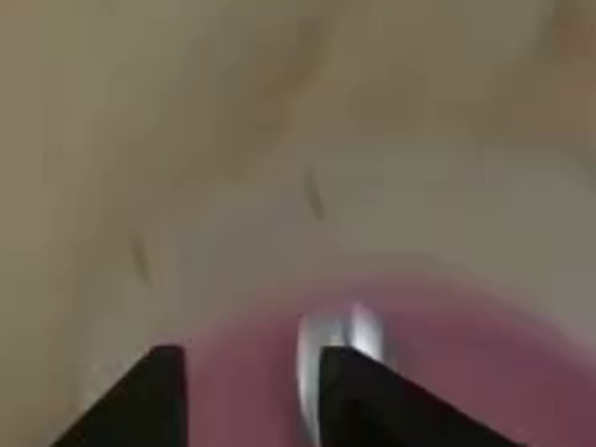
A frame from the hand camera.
- the spot at pixel x=283, y=437 depth (from camera): 0.29 m
- the spot at pixel x=389, y=94 ↔ the spot at pixel x=283, y=437 distance: 0.12 m
- camera-to-spot at pixel x=389, y=94 distance: 0.26 m
- the spot at pixel x=200, y=25 depth value: 0.26 m
- the spot at pixel x=97, y=333 observed depth: 0.29 m
- distance camera to the spot at pixel x=227, y=166: 0.27 m
